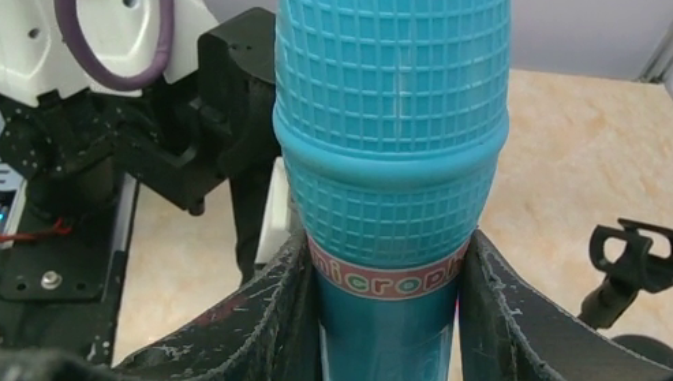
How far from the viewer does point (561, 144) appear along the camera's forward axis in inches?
27.63

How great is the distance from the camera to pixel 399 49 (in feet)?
0.29

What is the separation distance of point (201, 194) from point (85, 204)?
212mm

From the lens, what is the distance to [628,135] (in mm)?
738

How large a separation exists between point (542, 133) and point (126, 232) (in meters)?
0.48

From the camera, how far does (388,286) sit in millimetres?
119

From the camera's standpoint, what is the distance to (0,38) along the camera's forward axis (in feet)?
1.26

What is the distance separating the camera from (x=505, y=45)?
0.320ft

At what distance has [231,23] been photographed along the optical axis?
278 mm

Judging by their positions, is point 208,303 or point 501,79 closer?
point 501,79

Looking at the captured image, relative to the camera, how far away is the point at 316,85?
95 millimetres

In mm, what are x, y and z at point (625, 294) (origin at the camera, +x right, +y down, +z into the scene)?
(183, 66, 356)

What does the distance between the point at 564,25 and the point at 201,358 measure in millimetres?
848

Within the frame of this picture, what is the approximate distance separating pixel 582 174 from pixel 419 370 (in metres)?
0.60

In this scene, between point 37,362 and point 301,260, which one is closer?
point 37,362

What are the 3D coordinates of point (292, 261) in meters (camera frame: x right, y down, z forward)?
(-0.008, 0.014, 0.120)

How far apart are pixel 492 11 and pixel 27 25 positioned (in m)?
0.36

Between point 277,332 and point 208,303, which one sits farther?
point 208,303

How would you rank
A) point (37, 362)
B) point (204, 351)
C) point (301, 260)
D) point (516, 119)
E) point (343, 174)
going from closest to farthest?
point (37, 362) < point (204, 351) < point (343, 174) < point (301, 260) < point (516, 119)

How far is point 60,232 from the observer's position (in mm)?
505

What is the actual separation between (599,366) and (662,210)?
2.260 ft

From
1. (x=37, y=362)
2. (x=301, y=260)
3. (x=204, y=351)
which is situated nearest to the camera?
(x=37, y=362)

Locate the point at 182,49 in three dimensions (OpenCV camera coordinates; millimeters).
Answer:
(-80, -75, 320)
